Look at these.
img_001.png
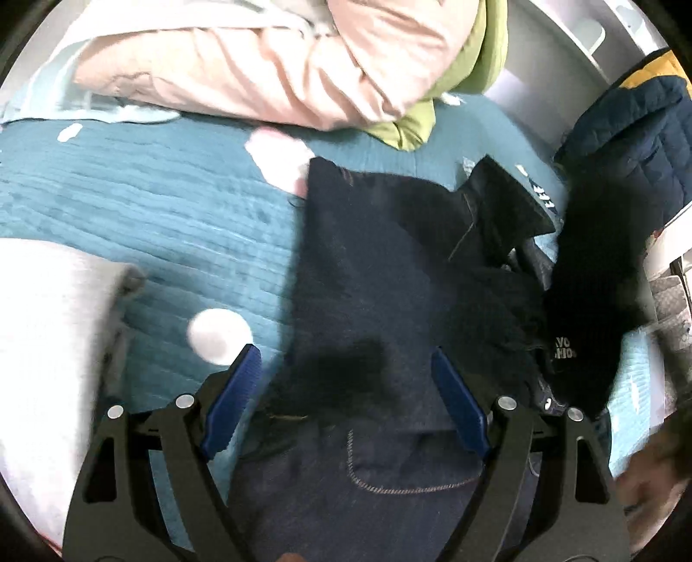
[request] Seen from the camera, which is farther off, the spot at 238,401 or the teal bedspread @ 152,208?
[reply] The teal bedspread @ 152,208
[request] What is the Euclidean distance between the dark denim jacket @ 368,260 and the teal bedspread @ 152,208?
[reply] About 7.4 inches
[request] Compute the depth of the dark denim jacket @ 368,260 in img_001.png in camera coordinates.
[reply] About 8.2 inches
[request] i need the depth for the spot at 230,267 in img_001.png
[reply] About 7.0 inches
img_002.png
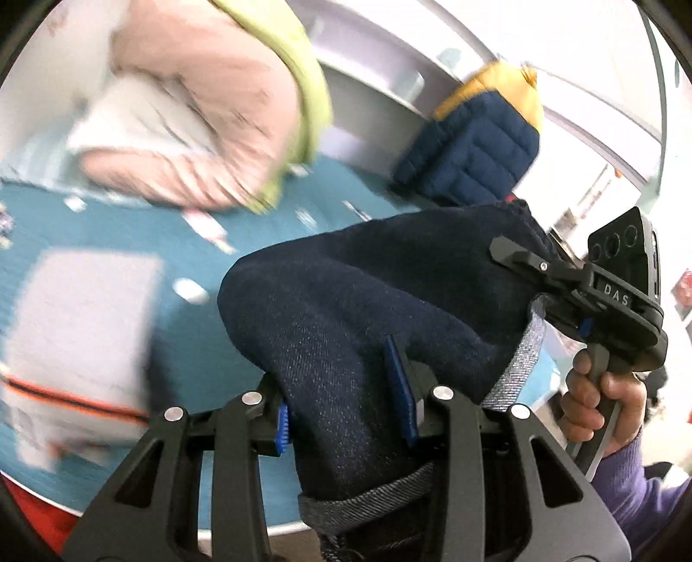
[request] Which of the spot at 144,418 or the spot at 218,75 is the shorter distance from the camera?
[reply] The spot at 144,418
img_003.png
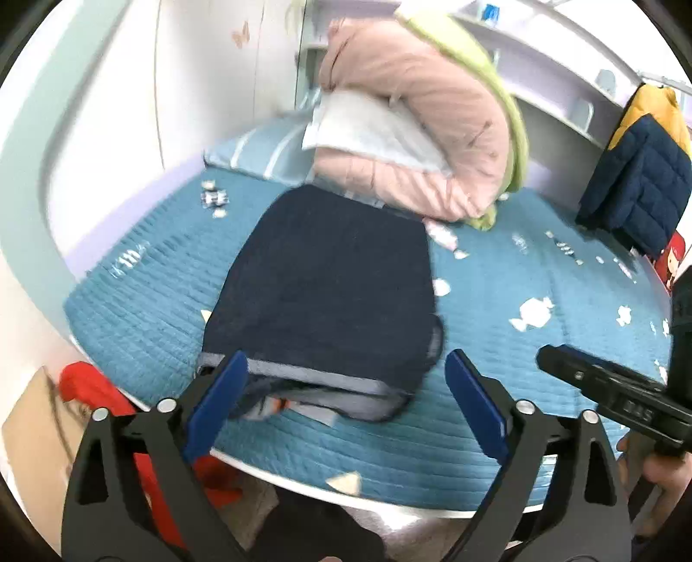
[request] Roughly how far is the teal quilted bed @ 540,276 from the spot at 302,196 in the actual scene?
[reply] About 23.0 inches
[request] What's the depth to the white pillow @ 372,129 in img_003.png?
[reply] About 21.0 inches
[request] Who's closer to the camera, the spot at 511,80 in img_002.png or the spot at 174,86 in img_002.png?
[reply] The spot at 174,86 in img_002.png
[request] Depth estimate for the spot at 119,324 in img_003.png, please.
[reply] About 11.5 inches
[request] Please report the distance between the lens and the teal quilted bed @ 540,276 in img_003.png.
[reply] About 20.9 inches
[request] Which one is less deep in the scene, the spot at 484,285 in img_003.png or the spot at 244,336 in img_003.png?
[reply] The spot at 244,336 in img_003.png
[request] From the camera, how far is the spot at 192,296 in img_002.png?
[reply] About 14.8 inches
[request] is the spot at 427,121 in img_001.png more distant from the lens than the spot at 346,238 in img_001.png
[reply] Yep
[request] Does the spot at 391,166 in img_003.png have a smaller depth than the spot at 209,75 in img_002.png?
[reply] Nope
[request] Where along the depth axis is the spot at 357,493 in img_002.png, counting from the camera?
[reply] About 2.6 inches
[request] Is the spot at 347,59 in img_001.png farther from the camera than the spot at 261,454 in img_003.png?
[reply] Nope
